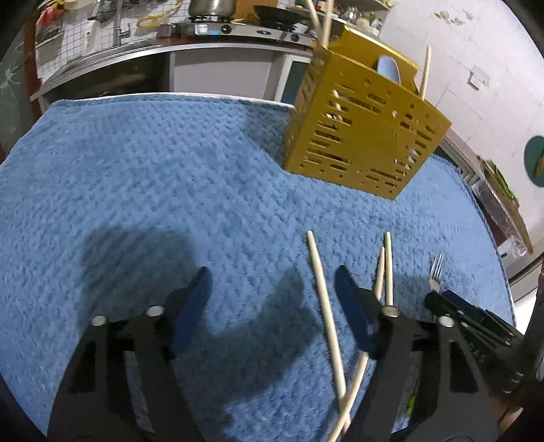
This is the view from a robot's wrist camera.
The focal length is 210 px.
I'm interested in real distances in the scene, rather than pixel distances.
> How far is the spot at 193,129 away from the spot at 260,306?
20.8 cm.
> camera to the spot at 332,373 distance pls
11.2 cm.
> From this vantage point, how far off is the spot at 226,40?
66.6 cm.
